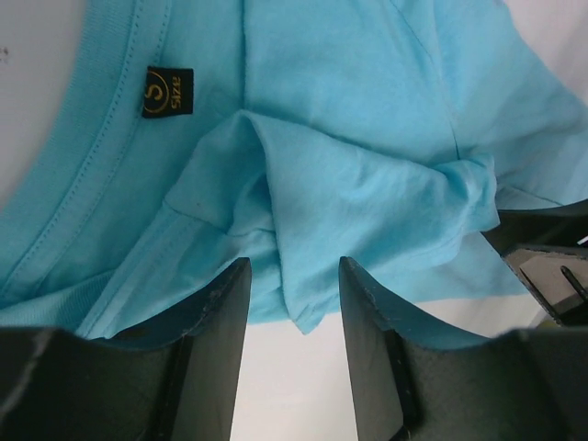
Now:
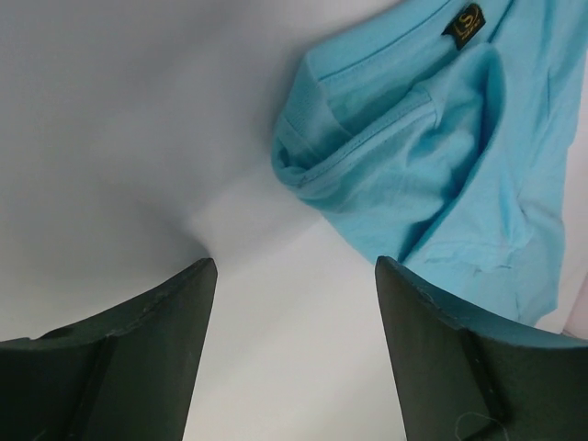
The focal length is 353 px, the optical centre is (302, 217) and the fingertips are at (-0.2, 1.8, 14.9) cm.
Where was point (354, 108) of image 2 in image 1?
[86, 263]
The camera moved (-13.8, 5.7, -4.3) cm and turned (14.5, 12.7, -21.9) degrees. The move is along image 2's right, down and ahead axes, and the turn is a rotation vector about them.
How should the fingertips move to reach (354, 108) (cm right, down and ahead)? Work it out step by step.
Same point in image 1: (86, 263)
Lens distortion: small
With the camera's turn undone = (86, 263) rotated by (-14.5, -12.7, 21.9) degrees = (-73, 251)
Disparity in x = -73 - 354 = -427 px
Pixels from centre = -73 - 302 = -375 px
Depth = (focal length * move right - pixels from centre * move ahead) / disparity = (353 * (-13.8) - (-375) * (-4.3)) / (-427) = (-4871.4 - 1612.5) / (-427) = -6483.9 / (-427) = 15.2 cm
Right of the camera = (x - centre x) * depth / focal length = (354 - 302) * 15.2 / 353 = 2.2 cm
Down from the camera = (y - centre y) * depth / focal length = (108 - 217) * 15.2 / 353 = -4.7 cm
From the fingertips = (right, down, depth) - fingertips = (2.2, -4.7, 15.2) - (-0.2, 1.8, 14.9) = (2.4, -6.5, 0.3) cm
Would the fingertips close on that exact spot? no
